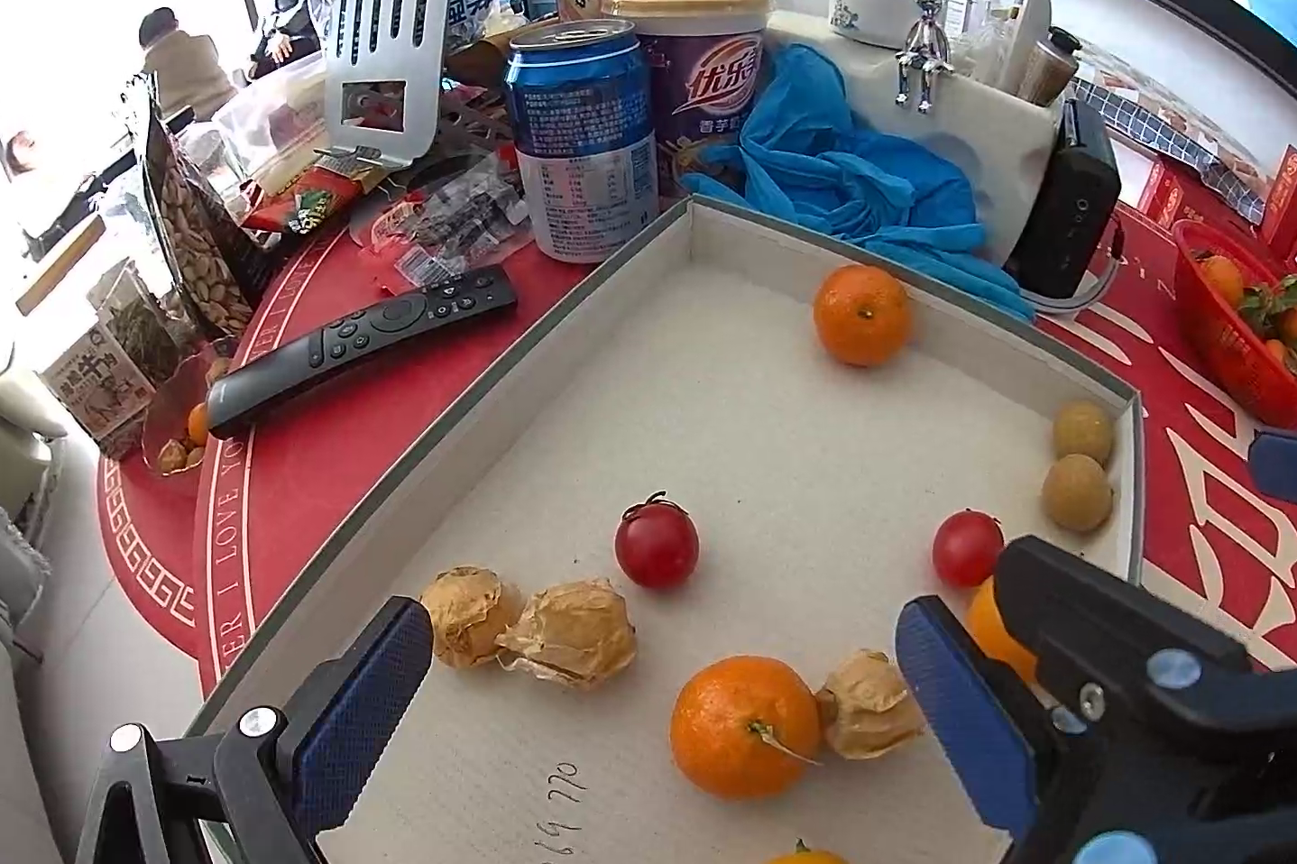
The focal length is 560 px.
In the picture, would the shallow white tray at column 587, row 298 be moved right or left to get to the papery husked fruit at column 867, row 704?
right
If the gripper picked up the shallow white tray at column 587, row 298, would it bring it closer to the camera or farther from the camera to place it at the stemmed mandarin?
closer
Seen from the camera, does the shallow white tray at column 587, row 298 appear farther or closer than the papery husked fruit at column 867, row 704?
farther
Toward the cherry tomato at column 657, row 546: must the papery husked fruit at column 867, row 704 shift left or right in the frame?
left
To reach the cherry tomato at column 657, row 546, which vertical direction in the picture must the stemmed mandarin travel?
up
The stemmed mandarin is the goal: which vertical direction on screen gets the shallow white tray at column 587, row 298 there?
down
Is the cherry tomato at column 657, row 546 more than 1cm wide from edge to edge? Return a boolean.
true
